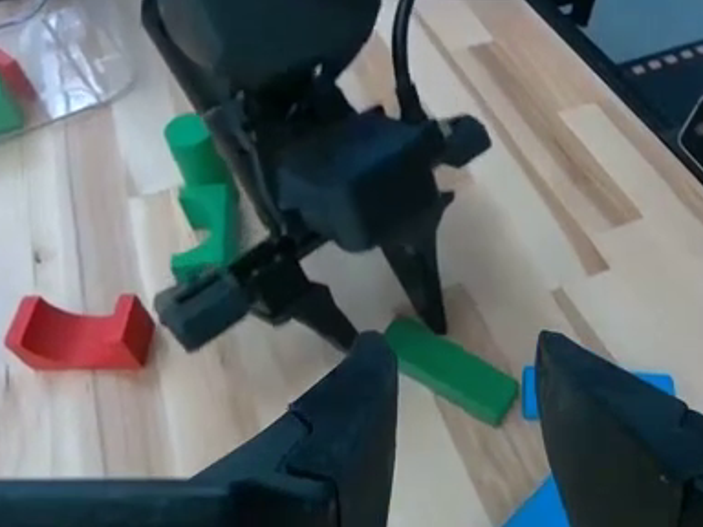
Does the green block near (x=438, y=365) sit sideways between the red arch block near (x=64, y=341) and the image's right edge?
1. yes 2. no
1

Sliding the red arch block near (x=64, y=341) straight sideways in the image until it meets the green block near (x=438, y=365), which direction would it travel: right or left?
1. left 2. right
2

